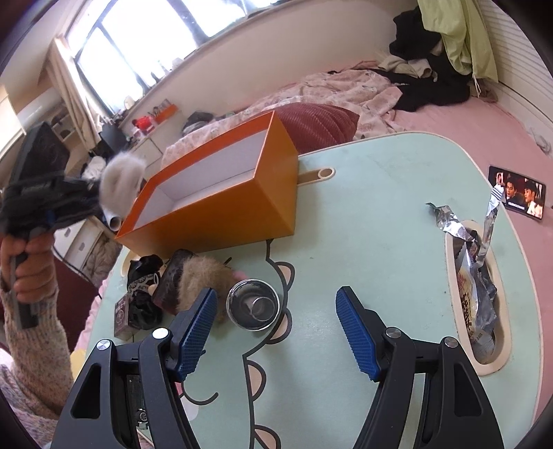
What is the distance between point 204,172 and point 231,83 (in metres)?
1.246

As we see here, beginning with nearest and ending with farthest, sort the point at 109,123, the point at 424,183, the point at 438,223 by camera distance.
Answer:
1. the point at 438,223
2. the point at 424,183
3. the point at 109,123

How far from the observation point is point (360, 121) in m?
0.508

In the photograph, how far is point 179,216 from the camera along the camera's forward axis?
0.176 metres

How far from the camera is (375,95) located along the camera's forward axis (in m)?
0.617

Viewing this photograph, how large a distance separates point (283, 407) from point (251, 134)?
0.265 meters

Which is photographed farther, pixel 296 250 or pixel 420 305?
pixel 296 250

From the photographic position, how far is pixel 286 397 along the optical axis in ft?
0.326

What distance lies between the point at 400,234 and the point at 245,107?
1450 mm

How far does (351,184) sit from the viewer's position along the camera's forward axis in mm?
195

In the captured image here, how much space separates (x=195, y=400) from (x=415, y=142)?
0.331 meters

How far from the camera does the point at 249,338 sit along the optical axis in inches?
5.51

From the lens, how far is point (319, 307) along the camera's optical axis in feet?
0.437

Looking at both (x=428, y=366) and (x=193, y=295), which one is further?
(x=193, y=295)

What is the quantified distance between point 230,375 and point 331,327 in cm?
8.1

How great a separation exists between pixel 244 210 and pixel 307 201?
71 millimetres

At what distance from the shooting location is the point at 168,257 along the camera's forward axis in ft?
0.825

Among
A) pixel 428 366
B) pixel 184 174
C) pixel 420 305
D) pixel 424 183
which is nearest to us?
pixel 428 366

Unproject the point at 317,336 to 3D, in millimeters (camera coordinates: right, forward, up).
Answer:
(26, 120, -71)

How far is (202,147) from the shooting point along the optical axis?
10.23 inches

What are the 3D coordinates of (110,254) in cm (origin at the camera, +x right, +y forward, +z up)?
(-155.3, 153.1, -25.3)

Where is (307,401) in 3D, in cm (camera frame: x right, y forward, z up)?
(1.9, 9.3, -10.4)

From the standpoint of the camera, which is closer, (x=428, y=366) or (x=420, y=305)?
(x=428, y=366)
